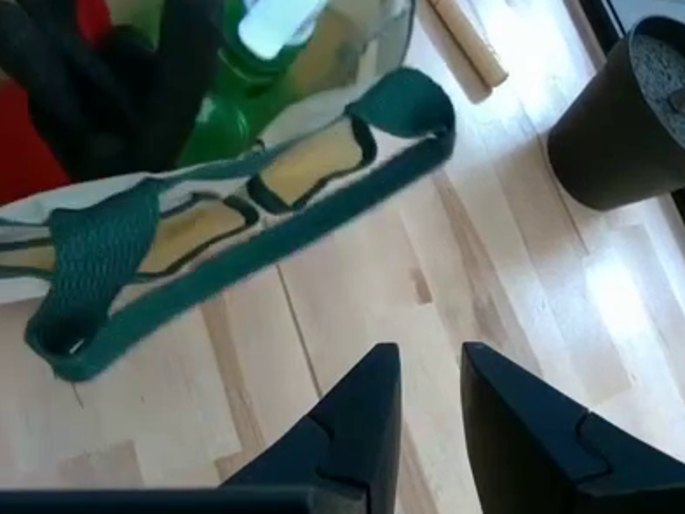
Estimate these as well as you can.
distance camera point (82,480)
0.240 metres.

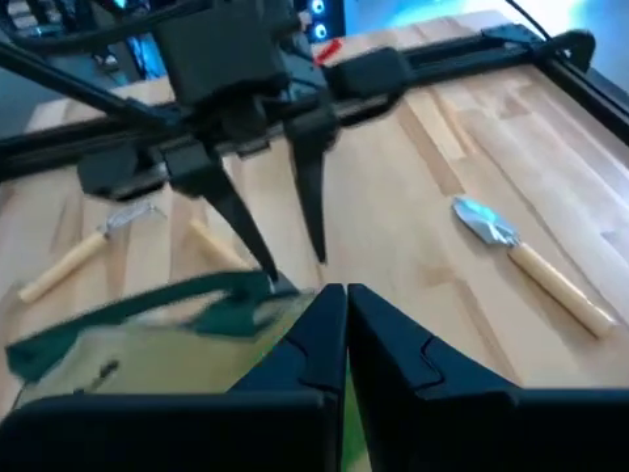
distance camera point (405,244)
0.400 metres.

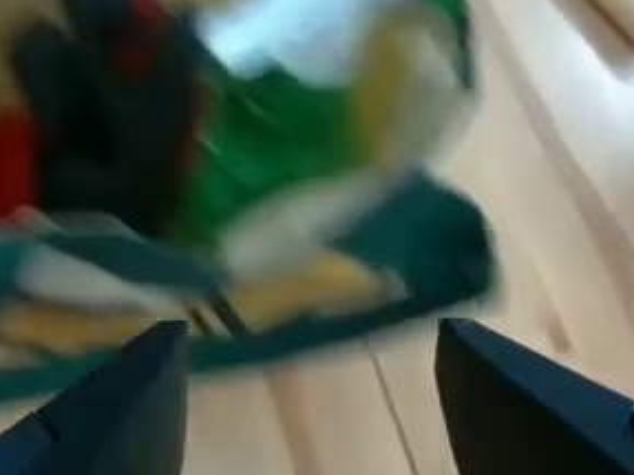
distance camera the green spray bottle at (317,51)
0.187 metres.

